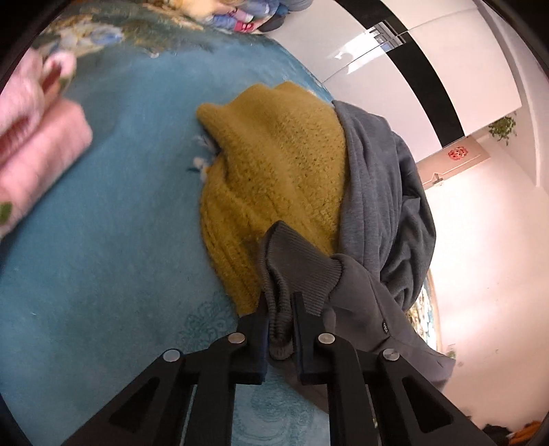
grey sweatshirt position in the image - (384, 191)
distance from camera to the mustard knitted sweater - 172 mm
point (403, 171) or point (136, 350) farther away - point (403, 171)
